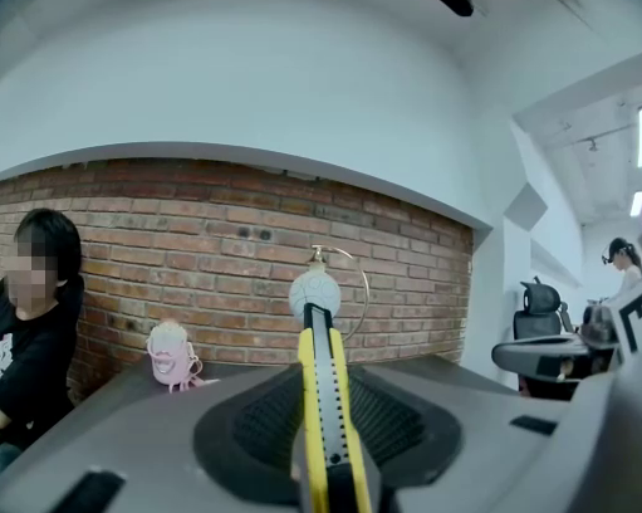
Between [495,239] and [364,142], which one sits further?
[495,239]

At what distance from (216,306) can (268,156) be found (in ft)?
1.60

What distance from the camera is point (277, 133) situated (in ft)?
1.66

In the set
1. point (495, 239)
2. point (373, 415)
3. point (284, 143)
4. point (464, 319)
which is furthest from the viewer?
point (464, 319)

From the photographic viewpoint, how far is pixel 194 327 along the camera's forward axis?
0.52 meters

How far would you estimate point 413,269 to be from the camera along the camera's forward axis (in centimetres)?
76.1

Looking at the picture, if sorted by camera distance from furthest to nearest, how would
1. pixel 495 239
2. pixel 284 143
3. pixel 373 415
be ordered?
1. pixel 495 239
2. pixel 284 143
3. pixel 373 415

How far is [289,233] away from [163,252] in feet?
1.40

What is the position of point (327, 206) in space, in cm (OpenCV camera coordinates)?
(2.2, -18.1, 68.0)

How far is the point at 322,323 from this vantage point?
0.407ft

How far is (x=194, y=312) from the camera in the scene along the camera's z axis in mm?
530

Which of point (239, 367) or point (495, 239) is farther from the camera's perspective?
point (495, 239)

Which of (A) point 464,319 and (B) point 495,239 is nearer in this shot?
(B) point 495,239

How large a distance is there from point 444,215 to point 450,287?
1.152 ft

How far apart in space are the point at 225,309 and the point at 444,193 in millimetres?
917

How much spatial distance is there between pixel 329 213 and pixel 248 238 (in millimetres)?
297

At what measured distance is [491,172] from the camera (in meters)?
0.77

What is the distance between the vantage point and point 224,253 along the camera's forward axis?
1.889ft

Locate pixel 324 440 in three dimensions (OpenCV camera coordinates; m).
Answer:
(0.001, 0.099, 0.075)

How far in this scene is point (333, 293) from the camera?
43.1 cm

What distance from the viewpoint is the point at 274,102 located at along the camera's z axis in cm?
50.9

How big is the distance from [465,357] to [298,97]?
4.574 feet

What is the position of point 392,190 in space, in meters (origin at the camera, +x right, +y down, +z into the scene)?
(0.258, -0.243, 0.650)
